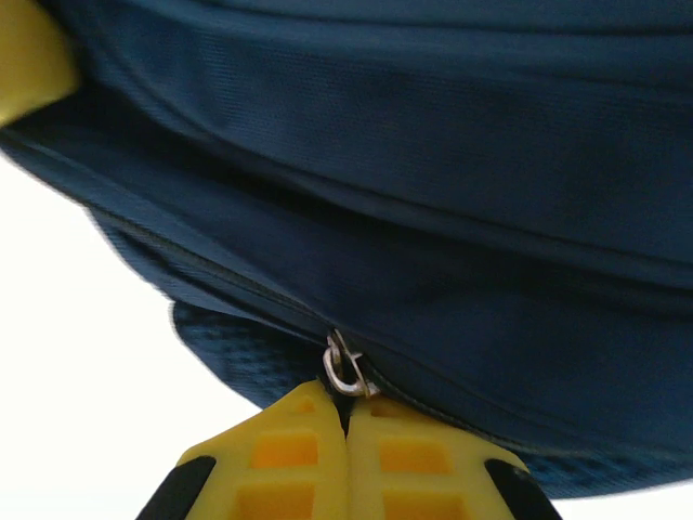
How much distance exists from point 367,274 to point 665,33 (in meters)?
0.062

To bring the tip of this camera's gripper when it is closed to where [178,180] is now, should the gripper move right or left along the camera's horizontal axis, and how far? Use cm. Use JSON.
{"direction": "left", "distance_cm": 4.2}

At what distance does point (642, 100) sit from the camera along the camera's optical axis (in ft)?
0.216

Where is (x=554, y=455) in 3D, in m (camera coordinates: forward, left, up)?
(0.078, -0.040, -0.037)

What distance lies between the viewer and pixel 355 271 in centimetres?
8.7

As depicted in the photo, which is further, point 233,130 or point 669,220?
point 233,130

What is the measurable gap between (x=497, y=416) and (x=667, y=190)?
0.048 metres

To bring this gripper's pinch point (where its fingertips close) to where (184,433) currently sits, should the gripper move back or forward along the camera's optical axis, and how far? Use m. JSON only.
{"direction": "forward", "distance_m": 0.073}

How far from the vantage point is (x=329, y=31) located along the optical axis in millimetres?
79

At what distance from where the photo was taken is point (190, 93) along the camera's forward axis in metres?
0.097

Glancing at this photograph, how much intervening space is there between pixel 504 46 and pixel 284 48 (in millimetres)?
41

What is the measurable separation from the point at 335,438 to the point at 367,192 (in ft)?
0.156

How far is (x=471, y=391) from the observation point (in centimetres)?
7.7

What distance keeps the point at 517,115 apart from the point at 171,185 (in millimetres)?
77

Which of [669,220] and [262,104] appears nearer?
[669,220]

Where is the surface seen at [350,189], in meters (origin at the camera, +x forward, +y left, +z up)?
(0.090, -0.002, 0.015)

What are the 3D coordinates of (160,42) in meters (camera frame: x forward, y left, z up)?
(0.097, 0.042, 0.050)

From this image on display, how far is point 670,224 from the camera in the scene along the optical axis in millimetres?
70

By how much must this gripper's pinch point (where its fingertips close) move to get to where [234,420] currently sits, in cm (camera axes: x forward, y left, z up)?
(6.8, 4.3, -2.8)

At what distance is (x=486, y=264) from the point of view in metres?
0.086

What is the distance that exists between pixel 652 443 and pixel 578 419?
0.014 metres

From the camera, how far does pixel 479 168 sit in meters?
0.077

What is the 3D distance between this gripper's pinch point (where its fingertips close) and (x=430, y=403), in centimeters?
2.2

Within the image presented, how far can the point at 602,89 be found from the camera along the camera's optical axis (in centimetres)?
6.7
